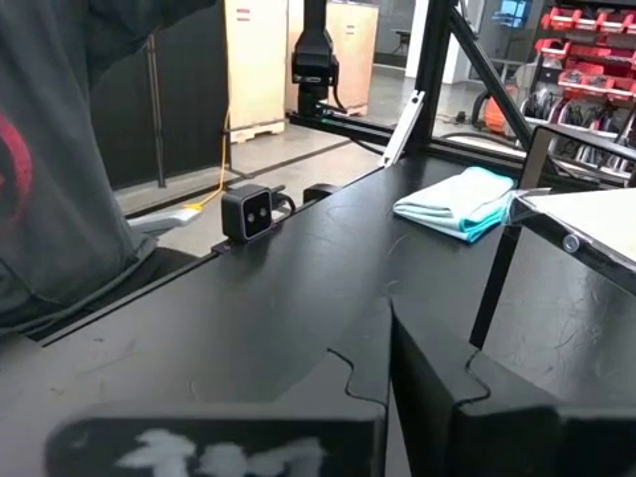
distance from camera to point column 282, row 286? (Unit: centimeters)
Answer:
37.3 cm
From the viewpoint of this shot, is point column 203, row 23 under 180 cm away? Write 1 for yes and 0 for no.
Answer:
0
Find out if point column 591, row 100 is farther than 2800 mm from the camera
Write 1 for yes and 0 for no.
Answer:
0
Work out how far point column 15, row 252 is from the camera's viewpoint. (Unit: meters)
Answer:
0.372 m
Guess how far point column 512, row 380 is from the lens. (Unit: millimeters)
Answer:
60 mm
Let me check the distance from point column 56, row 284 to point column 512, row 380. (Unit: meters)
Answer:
0.435 m
